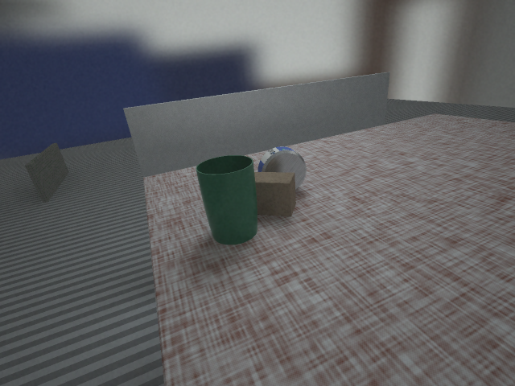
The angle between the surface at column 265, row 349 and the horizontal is 0 degrees.
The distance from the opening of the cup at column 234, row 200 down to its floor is 10.4cm.
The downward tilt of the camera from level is 25 degrees.
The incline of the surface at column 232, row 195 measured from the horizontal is 89 degrees.
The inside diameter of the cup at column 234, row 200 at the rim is 7.3cm.
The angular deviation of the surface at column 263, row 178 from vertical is 88 degrees.
